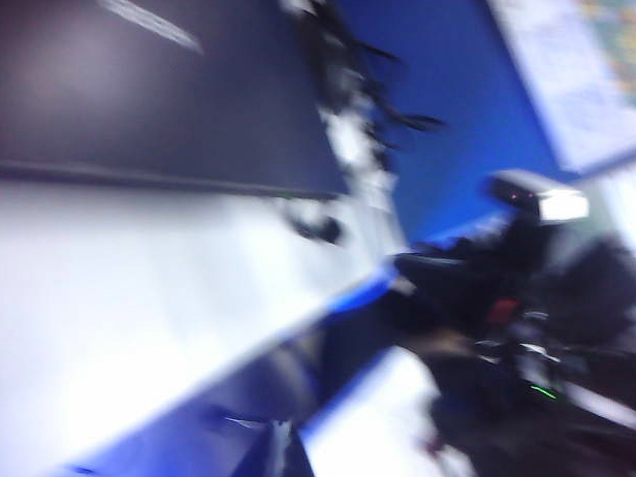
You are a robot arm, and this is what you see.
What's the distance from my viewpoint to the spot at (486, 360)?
Estimated at 352 mm.

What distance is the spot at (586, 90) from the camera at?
Depth: 597 mm.

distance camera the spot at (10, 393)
185 mm, roughly.

